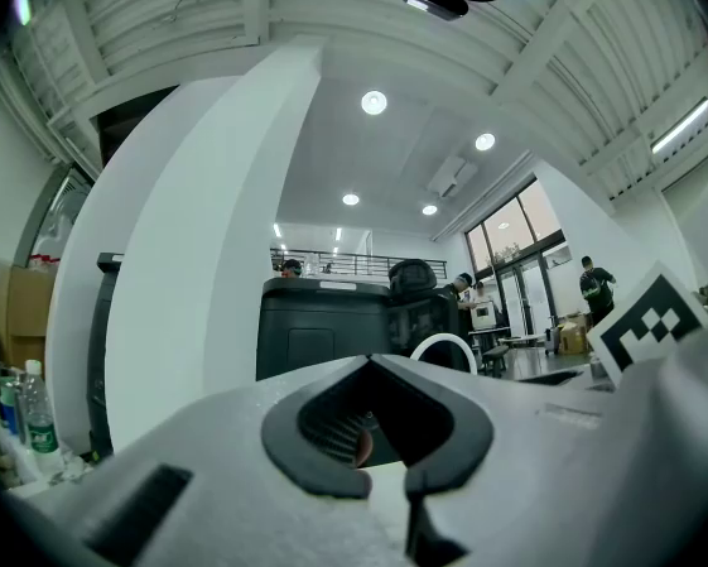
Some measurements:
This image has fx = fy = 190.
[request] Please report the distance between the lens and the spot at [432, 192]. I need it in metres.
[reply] 5.63 m
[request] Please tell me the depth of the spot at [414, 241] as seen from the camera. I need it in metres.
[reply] 7.43 m
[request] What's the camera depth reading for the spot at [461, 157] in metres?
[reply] 4.24 m
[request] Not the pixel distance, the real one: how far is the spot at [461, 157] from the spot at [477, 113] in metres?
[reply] 1.35 m
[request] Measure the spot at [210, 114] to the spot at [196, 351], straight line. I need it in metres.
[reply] 0.55 m
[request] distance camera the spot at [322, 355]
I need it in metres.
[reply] 0.63 m
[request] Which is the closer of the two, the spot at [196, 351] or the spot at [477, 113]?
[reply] the spot at [196, 351]
